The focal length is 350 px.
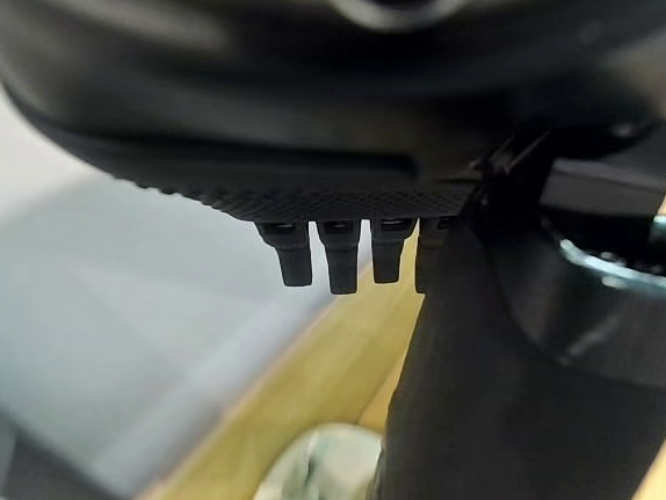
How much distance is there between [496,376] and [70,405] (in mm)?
236

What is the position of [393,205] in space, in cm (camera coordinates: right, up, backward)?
(1.5, 1.1, -8.4)

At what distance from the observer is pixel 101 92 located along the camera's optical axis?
0.05 m

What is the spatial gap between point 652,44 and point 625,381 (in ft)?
0.15

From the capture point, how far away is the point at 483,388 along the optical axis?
0.06 m

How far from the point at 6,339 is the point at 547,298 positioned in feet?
0.82

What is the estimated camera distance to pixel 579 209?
0.05 m

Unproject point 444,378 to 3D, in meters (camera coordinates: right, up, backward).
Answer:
(0.022, -0.026, -0.068)

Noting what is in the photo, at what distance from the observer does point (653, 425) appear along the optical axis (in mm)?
52

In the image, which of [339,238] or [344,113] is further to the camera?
[339,238]

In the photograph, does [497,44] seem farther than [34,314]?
No

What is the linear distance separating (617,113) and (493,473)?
2.55 inches

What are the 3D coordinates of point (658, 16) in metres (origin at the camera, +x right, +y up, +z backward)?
(0.037, 0.027, -0.037)

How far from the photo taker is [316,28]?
0.04 m

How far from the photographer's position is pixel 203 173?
0.06 metres

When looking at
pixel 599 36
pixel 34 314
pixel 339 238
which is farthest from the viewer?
pixel 34 314

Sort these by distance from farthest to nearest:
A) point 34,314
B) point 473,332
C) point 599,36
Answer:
1. point 34,314
2. point 473,332
3. point 599,36

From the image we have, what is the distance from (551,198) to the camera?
0.05m

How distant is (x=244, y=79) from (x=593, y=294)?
5.7cm

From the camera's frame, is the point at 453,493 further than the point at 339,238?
No

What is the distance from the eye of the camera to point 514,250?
54 millimetres

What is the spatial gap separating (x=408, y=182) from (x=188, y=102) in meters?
0.04

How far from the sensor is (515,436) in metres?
0.06
